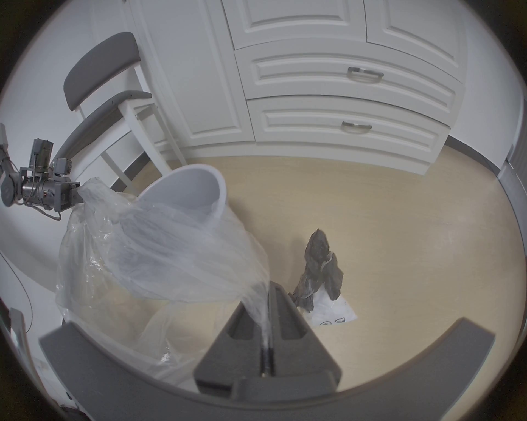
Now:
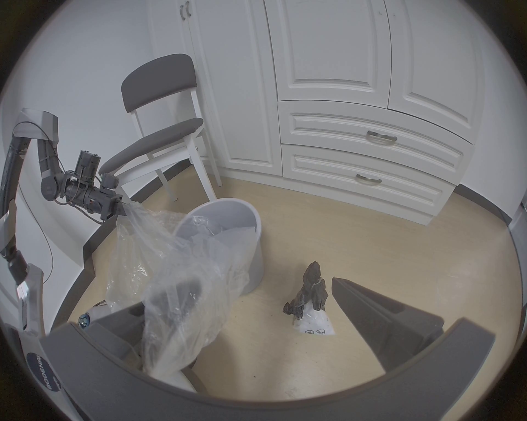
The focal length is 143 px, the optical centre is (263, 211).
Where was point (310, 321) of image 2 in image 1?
[324, 311]
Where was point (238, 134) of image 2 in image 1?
[194, 101]
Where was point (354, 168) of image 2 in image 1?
[338, 115]
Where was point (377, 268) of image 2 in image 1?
[386, 226]
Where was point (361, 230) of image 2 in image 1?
[358, 186]
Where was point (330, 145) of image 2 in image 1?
[306, 90]
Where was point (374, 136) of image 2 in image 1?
[356, 72]
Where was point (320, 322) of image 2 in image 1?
[338, 310]
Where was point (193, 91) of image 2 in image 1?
[138, 67]
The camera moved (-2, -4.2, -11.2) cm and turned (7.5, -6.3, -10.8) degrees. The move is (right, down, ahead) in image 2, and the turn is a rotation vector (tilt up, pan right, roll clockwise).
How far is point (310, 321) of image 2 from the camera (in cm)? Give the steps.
Match in image 1: (324, 311)
Lens distortion: too large to triangulate
Depth by eye ≈ 28.9 cm
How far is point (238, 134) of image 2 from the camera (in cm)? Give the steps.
Match in image 1: (194, 101)
Lens distortion: too large to triangulate
Depth by eye ≈ 67.1 cm
